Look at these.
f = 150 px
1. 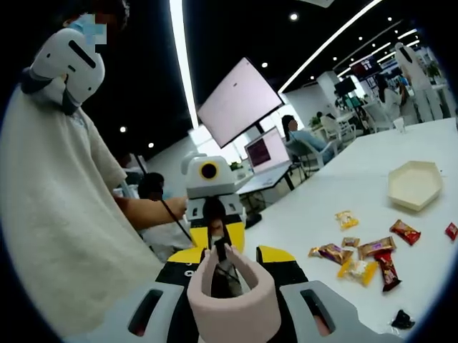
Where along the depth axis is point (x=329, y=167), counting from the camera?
29 inches.
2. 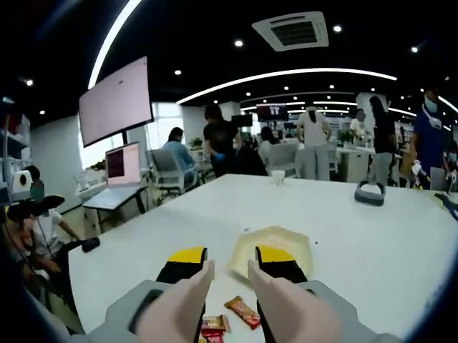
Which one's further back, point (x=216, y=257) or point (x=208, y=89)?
Point (x=208, y=89).
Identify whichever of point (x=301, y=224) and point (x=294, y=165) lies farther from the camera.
Point (x=294, y=165).
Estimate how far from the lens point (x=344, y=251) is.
11 inches.
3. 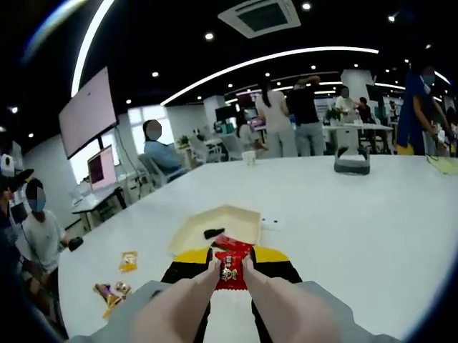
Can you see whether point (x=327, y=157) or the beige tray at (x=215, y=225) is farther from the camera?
Point (x=327, y=157).
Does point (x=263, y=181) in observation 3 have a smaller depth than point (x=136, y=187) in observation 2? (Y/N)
Y.
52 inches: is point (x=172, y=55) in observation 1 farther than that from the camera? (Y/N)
Y.
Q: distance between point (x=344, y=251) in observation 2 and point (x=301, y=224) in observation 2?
8 inches.
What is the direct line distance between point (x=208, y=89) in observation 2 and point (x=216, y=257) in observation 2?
187 inches.
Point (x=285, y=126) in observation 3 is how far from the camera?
67 inches.
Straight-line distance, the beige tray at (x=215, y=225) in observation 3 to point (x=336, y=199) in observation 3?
14 inches.
